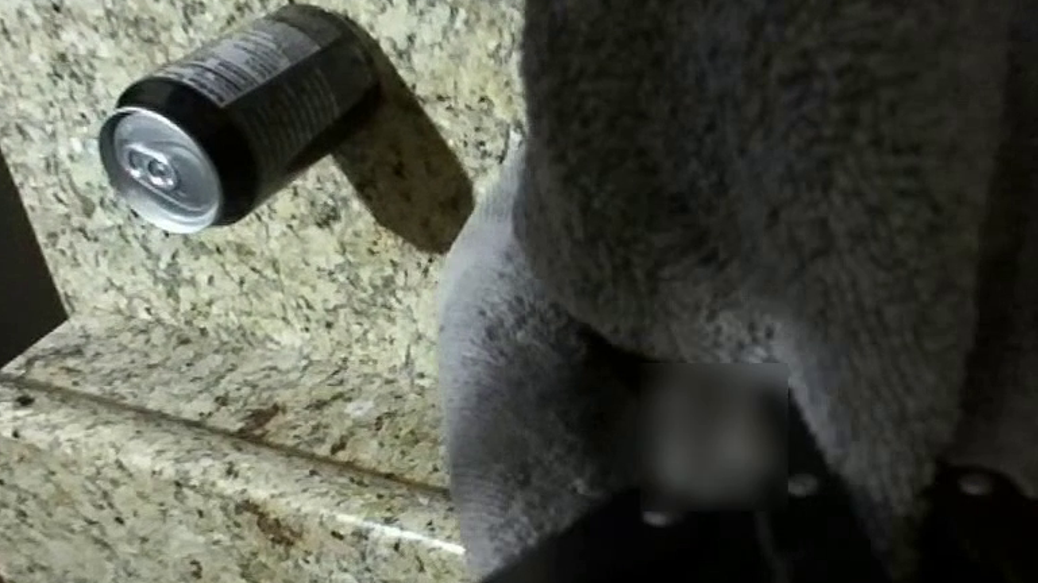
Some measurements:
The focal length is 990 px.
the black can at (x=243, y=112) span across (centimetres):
6.3
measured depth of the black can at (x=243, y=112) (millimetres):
394
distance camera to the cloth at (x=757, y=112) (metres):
0.147
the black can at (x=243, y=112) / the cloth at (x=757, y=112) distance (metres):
0.312
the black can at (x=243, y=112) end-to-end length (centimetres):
13.1
